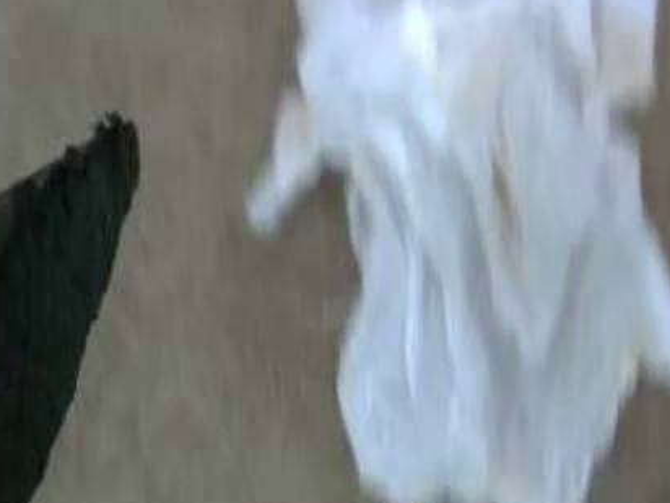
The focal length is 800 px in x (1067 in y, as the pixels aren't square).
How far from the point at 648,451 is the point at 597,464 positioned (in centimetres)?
1.2

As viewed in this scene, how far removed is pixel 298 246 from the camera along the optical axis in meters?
0.208

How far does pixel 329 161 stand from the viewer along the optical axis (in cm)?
20.3

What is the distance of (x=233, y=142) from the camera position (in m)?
0.214

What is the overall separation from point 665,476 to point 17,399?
0.473 feet

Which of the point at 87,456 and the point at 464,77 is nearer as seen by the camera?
the point at 464,77

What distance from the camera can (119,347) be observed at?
223 millimetres

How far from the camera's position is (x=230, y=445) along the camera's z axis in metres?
0.213

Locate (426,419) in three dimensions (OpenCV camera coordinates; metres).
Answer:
(0.022, 0.029, 0.190)

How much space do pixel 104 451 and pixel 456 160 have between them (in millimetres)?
113

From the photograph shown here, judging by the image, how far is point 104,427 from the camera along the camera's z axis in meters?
0.224

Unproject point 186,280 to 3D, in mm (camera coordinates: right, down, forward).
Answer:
(-39, 5, 218)

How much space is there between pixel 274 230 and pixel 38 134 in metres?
0.075

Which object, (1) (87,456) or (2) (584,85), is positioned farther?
(1) (87,456)

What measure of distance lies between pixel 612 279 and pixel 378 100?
0.062 m

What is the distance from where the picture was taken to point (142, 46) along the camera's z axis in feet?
0.731

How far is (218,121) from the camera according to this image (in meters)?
0.215

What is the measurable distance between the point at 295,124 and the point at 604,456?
9.6 cm

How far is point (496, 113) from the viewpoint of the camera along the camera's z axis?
0.181 m

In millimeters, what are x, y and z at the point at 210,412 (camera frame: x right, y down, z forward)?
(-32, 31, 215)
